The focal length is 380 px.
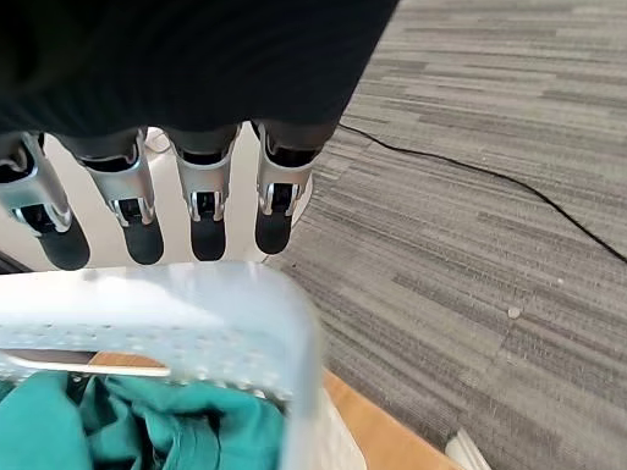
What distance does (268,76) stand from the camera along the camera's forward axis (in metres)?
0.063

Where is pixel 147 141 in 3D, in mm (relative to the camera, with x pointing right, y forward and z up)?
(-235, 527, 133)

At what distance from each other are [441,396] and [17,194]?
0.654 meters

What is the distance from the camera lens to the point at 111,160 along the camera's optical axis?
0.316 feet

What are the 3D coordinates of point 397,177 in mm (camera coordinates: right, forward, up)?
(176, 865, 122)

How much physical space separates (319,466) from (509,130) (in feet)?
2.814

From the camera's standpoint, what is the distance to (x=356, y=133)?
3.187ft

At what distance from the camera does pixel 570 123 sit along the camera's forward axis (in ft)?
2.573

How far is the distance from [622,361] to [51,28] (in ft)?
2.341

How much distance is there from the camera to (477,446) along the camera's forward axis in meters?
0.571

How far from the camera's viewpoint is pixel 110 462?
0.175 meters

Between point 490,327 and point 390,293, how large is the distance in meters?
0.167

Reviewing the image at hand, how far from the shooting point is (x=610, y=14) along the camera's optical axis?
0.871 metres

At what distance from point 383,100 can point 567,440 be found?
764 millimetres

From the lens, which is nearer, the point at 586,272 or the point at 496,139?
the point at 586,272

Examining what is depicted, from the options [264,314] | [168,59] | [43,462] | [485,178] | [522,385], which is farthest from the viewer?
[485,178]

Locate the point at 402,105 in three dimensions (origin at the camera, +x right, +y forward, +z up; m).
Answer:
(0.204, 0.960, 0.303)

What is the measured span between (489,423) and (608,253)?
314mm

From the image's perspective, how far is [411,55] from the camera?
3.370 ft

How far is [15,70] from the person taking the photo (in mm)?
49

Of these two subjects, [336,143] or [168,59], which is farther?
[336,143]

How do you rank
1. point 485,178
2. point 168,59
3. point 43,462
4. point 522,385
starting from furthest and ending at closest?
point 485,178 → point 522,385 → point 43,462 → point 168,59

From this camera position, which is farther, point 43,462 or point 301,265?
point 301,265
